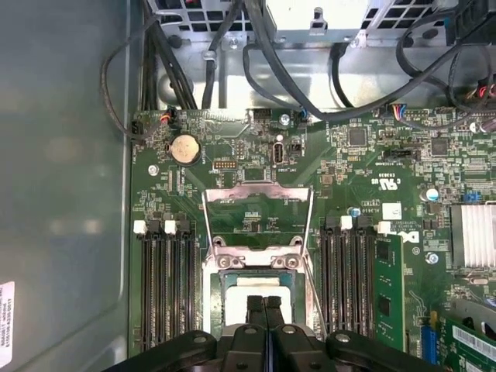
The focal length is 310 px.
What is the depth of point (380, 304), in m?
0.20
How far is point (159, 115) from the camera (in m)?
0.22
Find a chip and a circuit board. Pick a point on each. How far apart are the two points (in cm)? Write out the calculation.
Chip: pixel (357, 135), depth ≈ 21.9 cm
Circuit board: pixel (383, 181), depth ≈ 21.6 cm
Difference in the image plane ≈ 3.7 cm
Depth difference = 21.9 − 21.6 = 0.3 cm
Distance = √(difference in the image plane² + depth difference²) = √(3.7² + 0.3²) = 3.7 cm
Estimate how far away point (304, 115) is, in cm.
20.7
